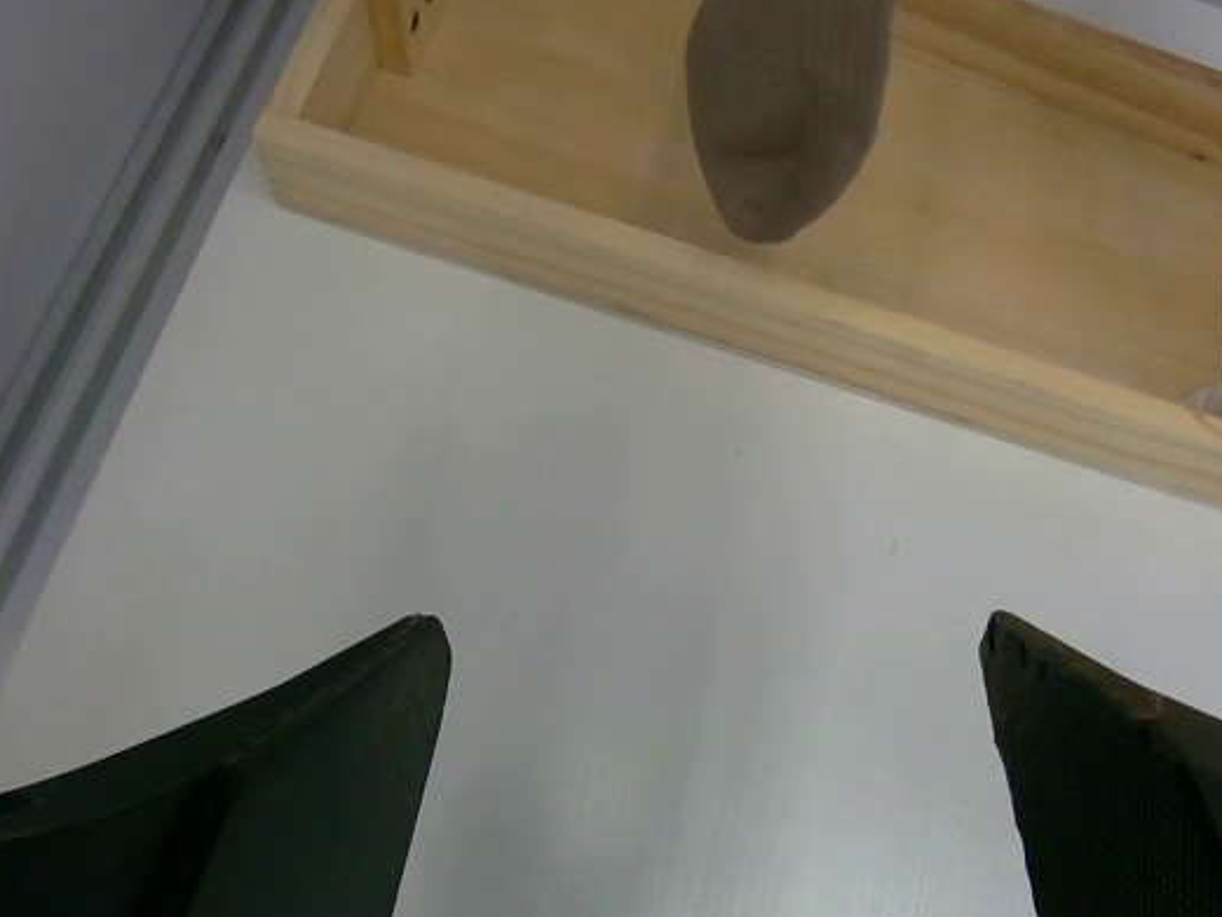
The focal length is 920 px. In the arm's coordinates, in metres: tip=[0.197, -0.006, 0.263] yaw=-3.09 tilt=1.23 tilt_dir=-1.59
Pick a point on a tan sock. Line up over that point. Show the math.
Tan sock: at (789, 43)
Spot straight below the gripper: (600, 771)
Offset right in the picture ≈ 0.039 m
Offset up in the picture ≈ 0.209 m
Picture right, in the arm's axes = (cos(yaw), sin(yaw)) = (cos(-3.09), sin(-3.09)) = (-0.999, -0.052)
Picture up, in the arm's axes = (-sin(yaw), cos(yaw)) = (0.052, -0.999)
Move = offset right × picture right + offset up × picture up = 0.039 × (-0.999, -0.052) + 0.209 × (0.052, -0.999) = (-0.028, -0.211) m
Target = tip + move = (0.197, -0.006) + (-0.028, -0.211) = (0.169, -0.217) m
Distance to move = √((-0.028)² + (-0.211)²) = 0.213 m
Lined up before the move (within 0.02 m)? 0.213 ≥ 0.02, so no
